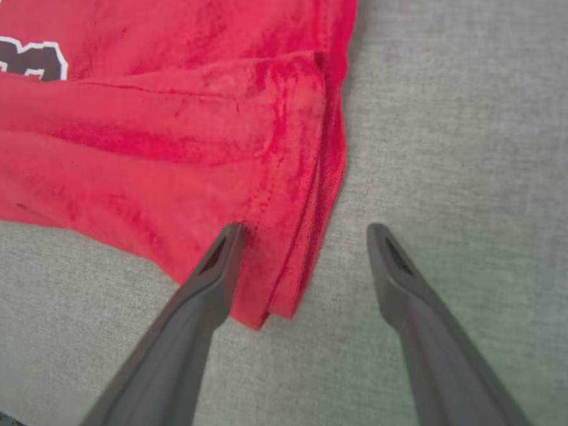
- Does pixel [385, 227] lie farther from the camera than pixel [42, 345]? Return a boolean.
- false
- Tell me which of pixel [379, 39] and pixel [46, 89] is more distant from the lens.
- Pixel [46, 89] is deeper.
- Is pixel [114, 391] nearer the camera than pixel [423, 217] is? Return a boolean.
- true
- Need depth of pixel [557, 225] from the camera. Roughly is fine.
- I'd estimate 0.09 m.
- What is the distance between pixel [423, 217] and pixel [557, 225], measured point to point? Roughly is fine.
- My estimate is 0.04 m.
